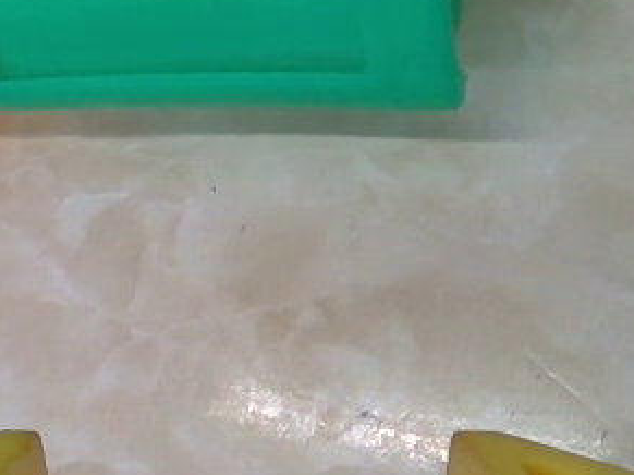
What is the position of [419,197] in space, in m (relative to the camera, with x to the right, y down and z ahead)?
(0.021, -0.009, 0.178)

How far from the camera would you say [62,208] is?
21.8 cm

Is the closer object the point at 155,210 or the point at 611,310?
the point at 611,310

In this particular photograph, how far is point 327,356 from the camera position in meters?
0.179

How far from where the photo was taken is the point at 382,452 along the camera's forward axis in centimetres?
17.1

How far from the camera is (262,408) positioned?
183 mm

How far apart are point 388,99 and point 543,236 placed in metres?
0.040

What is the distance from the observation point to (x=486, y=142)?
0.174 m

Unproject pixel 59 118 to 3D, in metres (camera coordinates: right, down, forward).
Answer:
(-0.069, -0.032, 0.225)

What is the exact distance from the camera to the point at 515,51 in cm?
17.6

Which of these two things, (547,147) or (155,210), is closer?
(547,147)

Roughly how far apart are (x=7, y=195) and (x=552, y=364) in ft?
0.481

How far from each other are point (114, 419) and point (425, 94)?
0.105 m

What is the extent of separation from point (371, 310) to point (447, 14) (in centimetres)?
6.4

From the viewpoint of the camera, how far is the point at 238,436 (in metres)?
0.184

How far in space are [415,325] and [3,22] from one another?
10.8cm

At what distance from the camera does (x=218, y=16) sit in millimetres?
158

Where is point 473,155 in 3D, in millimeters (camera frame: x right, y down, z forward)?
(31, -17, 175)

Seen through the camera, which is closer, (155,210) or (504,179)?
(504,179)

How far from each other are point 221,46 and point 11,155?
0.317 feet

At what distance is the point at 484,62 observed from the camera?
17.8cm
